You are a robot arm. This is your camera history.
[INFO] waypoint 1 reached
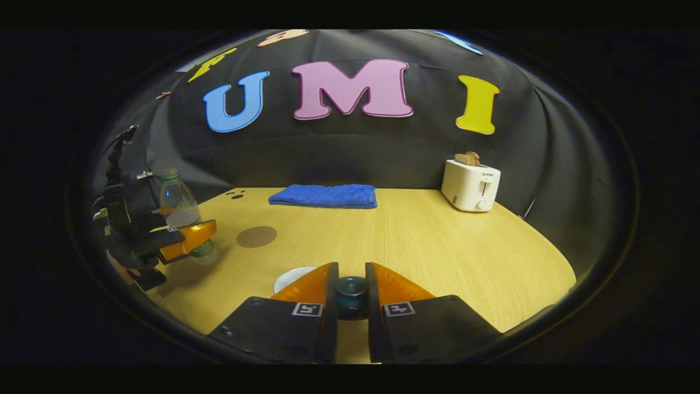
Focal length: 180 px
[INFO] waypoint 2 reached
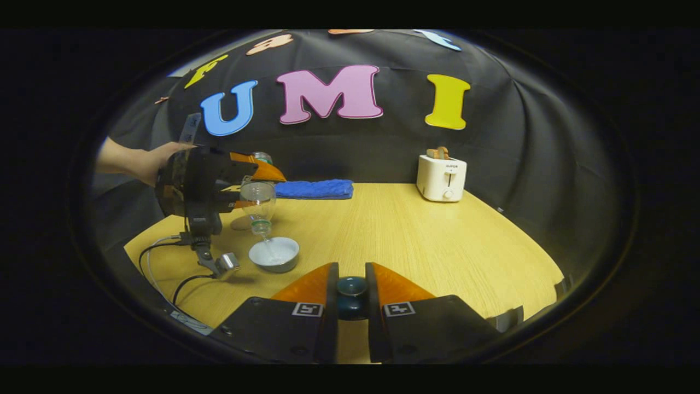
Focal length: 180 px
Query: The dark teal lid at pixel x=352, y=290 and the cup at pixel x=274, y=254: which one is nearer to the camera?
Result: The dark teal lid.
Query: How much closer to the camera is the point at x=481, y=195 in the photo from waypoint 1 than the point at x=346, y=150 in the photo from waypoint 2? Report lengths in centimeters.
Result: 24.8 centimetres.
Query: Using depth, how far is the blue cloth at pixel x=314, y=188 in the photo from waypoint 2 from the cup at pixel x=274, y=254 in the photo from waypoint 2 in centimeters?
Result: About 40.7 centimetres.
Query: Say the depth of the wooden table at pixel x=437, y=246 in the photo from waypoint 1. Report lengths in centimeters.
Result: About 32.2 centimetres.
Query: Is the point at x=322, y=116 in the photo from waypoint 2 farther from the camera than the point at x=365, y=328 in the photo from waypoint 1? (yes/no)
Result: Yes.
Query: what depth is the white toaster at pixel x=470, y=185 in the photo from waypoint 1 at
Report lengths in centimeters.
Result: About 41.3 centimetres.
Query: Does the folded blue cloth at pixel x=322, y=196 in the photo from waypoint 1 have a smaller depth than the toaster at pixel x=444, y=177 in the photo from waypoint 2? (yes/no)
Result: No.
